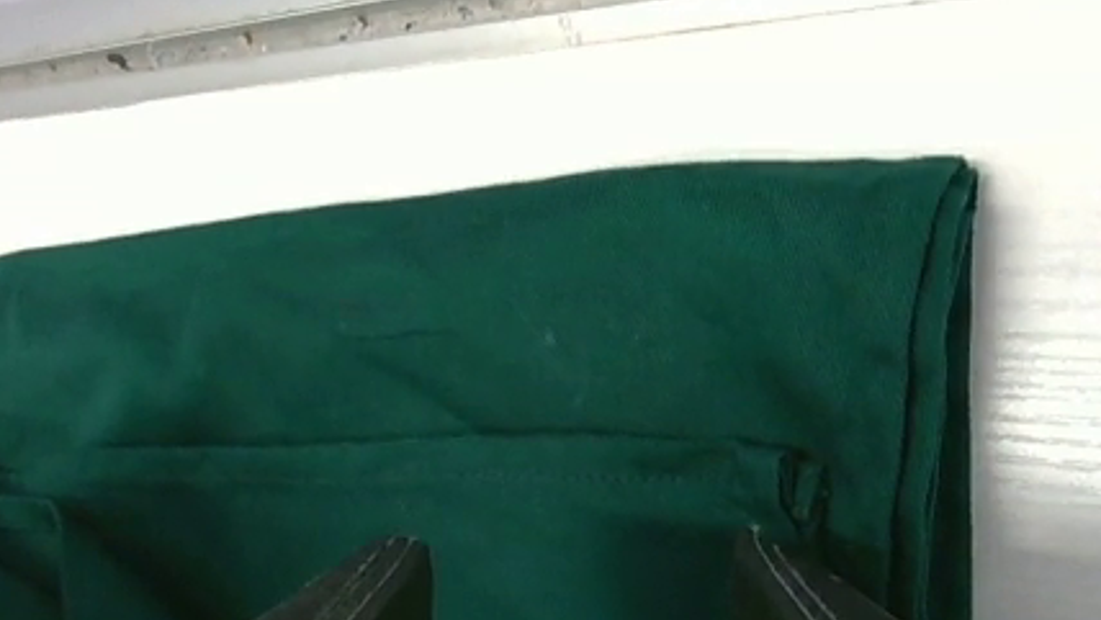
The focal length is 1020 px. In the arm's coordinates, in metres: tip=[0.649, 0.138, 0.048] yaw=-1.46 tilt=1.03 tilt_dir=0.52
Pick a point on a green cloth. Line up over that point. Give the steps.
Green cloth: at (52, 466)
Where the gripper would land: (648, 534)
Gap right in the picture ≈ -0.173 m
Gap up in the picture ≈ 0.009 m
Picture right, in the arm's axes = (cos(yaw), sin(yaw)) = (cos(-1.46), sin(-1.46)) = (0.111, -0.994)
Picture up, in the arm's axes = (-sin(yaw), cos(yaw)) = (0.994, 0.111)
Move = gap right * picture right + gap up * picture up = -0.173 * (0.111, -0.994) + 0.009 * (0.994, 0.111) = (-0.010, 0.173) m
New position = tip + move = (0.649, 0.138) + (-0.010, 0.173) = (0.639, 0.311) m
Distance to move = sqrt((-0.010)^2 + 0.173^2) = 0.173 m
Lined up before moving (within 0.02 m)? 0.173 >= 0.02, so no
